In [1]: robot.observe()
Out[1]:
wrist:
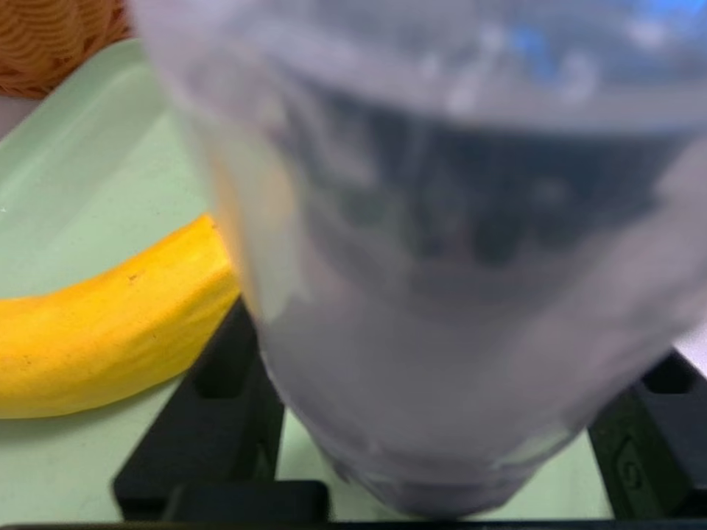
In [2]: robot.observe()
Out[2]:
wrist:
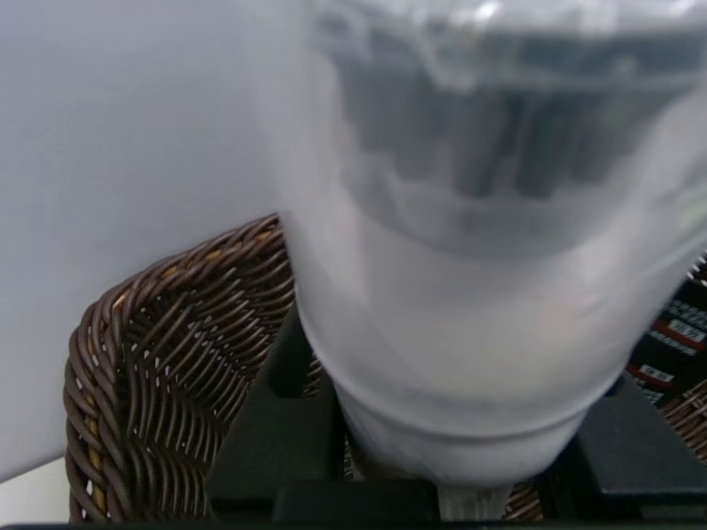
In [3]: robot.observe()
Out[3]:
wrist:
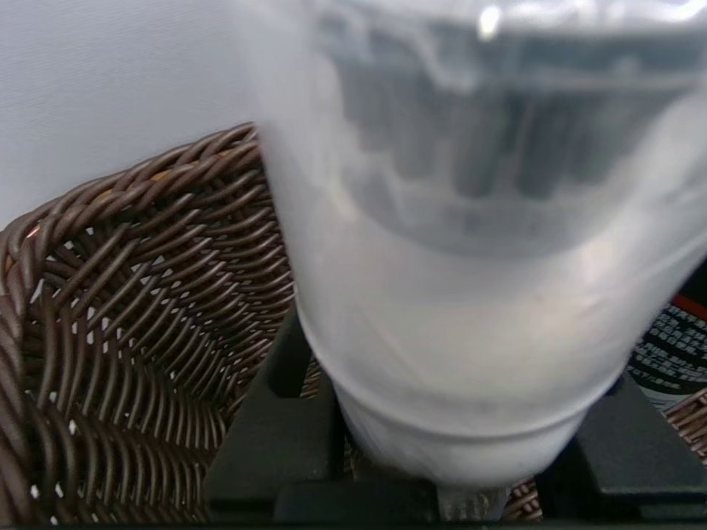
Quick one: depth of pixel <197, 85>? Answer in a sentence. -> The distance between the camera and pixel <197, 85> comes out to 13cm.
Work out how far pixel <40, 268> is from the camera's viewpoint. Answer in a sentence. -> In this image, the depth of pixel <40, 268> is roughly 13cm.
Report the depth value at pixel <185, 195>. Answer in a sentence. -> The scene depth at pixel <185, 195> is 14cm.
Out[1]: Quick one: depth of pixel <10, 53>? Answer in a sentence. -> Measured from the camera, pixel <10, 53> is 21cm away.
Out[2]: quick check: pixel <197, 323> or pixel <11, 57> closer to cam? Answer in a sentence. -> Between pixel <197, 323> and pixel <11, 57>, the one closer to the camera is pixel <11, 57>.
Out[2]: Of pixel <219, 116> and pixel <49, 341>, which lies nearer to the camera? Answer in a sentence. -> Of pixel <219, 116> and pixel <49, 341>, the shallower in depth is pixel <219, 116>.
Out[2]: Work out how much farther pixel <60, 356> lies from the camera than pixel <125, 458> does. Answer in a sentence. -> From the viewpoint, pixel <60, 356> is farther than pixel <125, 458> by approximately 6cm.
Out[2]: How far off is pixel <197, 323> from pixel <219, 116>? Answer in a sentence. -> distance from pixel <219, 116> to pixel <197, 323> is roughly 8cm
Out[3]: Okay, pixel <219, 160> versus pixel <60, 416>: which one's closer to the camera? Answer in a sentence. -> Of pixel <219, 160> and pixel <60, 416>, the one in front from the camera's view is pixel <60, 416>.
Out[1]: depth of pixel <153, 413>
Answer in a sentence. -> Seen from the camera, pixel <153, 413> lies at a depth of 16cm.
